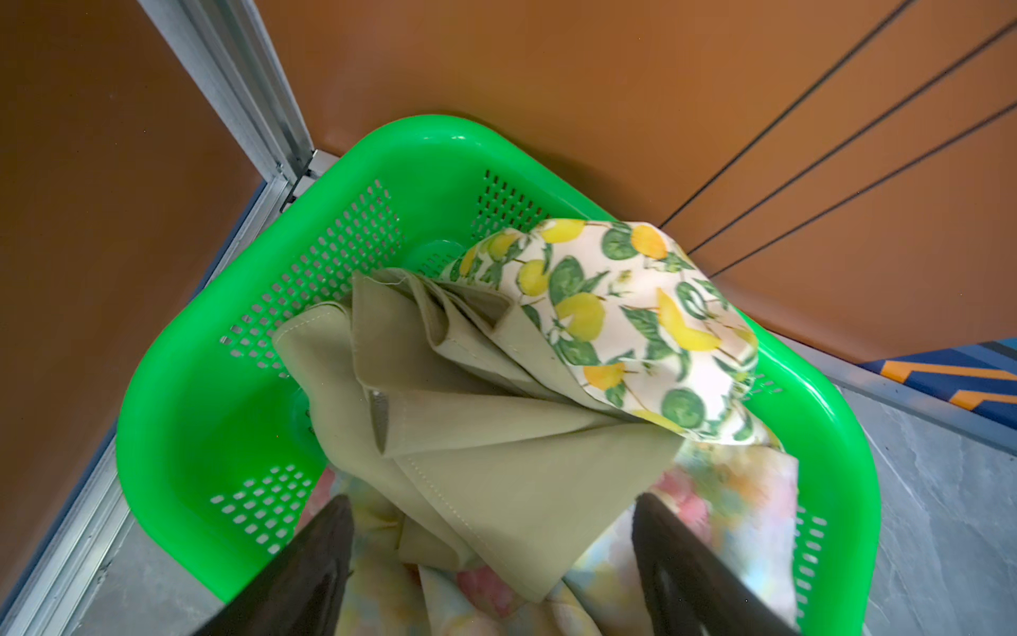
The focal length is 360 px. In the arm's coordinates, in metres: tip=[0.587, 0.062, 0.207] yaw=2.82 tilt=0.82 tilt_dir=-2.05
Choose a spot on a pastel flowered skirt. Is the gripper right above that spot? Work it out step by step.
Pastel flowered skirt: pixel (715, 496)
Spot straight below the gripper: (463, 483)
Error right in the picture ≈ 0.126 m
Error up in the picture ≈ -0.005 m
Picture right, in the arm's axes = (cos(yaw), sin(yaw)) = (cos(2.82), sin(2.82)) = (-0.949, 0.316)
Picture up, in the arm's axes = (-sin(yaw), cos(yaw)) = (-0.316, -0.949)
Move = error right × picture right + error up × picture up = 0.126 × (-0.949, 0.316) + (-0.005) × (-0.316, -0.949) = (-0.118, 0.045) m
Target = tip + move = (0.587, 0.062) + (-0.118, 0.045) = (0.469, 0.107) m
Length of the move = √((-0.118)² + 0.045²) = 0.126 m
Lined up (within 0.02 m)? 0.126 ≥ 0.02, so no
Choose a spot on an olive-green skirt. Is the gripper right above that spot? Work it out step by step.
Olive-green skirt: pixel (496, 440)
Spot straight below the gripper: (463, 483)
Error right in the picture ≈ 0.014 m
Error up in the picture ≈ 0.019 m
Picture right, in the arm's axes = (cos(yaw), sin(yaw)) = (cos(2.82), sin(2.82)) = (-0.949, 0.316)
Picture up, in the arm's axes = (-sin(yaw), cos(yaw)) = (-0.316, -0.949)
Move = error right × picture right + error up × picture up = 0.014 × (-0.949, 0.316) + 0.019 × (-0.316, -0.949) = (-0.019, -0.014) m
Target = tip + move = (0.587, 0.062) + (-0.019, -0.014) = (0.568, 0.048) m
Length of the move = √((-0.019)² + (-0.014)²) = 0.024 m
Lined up (within 0.02 m)? 0.024 ≥ 0.02, so no
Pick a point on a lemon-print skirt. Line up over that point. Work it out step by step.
Lemon-print skirt: pixel (633, 319)
Spot straight below the gripper: (463, 483)
Error right in the picture ≈ 0.067 m
Error up in the picture ≈ 0.064 m
Picture right, in the arm's axes = (cos(yaw), sin(yaw)) = (cos(2.82), sin(2.82)) = (-0.949, 0.316)
Picture up, in the arm's axes = (-sin(yaw), cos(yaw)) = (-0.316, -0.949)
Move = error right × picture right + error up × picture up = 0.067 × (-0.949, 0.316) + 0.064 × (-0.316, -0.949) = (-0.084, -0.040) m
Target = tip + move = (0.587, 0.062) + (-0.084, -0.040) = (0.503, 0.022) m
Length of the move = √((-0.084)² + (-0.040)²) = 0.093 m
Lined up before moving (within 0.02 m)? 0.093 ≥ 0.02, so no
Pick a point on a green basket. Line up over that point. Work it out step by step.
Green basket: pixel (181, 386)
Spot straight below the gripper: (463, 483)
Error right in the picture ≈ -0.140 m
Error up in the picture ≈ 0.045 m
Picture right, in the arm's axes = (cos(yaw), sin(yaw)) = (cos(2.82), sin(2.82)) = (-0.949, 0.316)
Picture up, in the arm's axes = (-sin(yaw), cos(yaw)) = (-0.316, -0.949)
Move = error right × picture right + error up × picture up = -0.140 × (-0.949, 0.316) + 0.045 × (-0.316, -0.949) = (0.119, -0.087) m
Target = tip + move = (0.587, 0.062) + (0.119, -0.087) = (0.706, -0.025) m
Length of the move = √(0.119² + (-0.087)²) = 0.147 m
Lined up before moving (within 0.02 m)? 0.147 ≥ 0.02, so no
